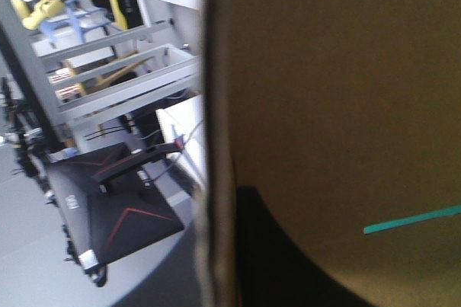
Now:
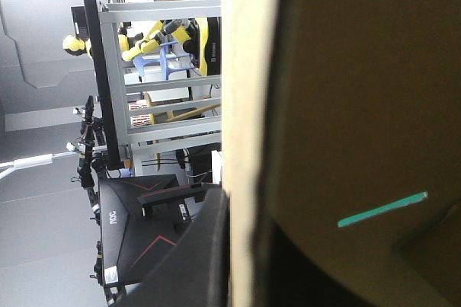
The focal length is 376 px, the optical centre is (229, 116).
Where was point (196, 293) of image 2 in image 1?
on the gripper
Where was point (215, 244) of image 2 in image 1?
on the gripper
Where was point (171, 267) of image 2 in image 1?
on the gripper
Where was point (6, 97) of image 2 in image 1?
out of view
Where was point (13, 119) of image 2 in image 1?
out of view
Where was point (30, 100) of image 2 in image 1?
out of view
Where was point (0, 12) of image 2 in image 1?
out of view
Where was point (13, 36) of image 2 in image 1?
out of view
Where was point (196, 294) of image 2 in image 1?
on the gripper
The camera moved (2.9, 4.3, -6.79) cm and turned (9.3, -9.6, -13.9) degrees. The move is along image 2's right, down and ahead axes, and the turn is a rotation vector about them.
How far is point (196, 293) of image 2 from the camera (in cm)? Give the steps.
In image 1: it moves with the camera, so can't triangulate
Depth ≈ 6.5 cm
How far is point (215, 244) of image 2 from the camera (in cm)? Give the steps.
In image 1: it moves with the camera, so can't triangulate
Depth ≈ 8.3 cm
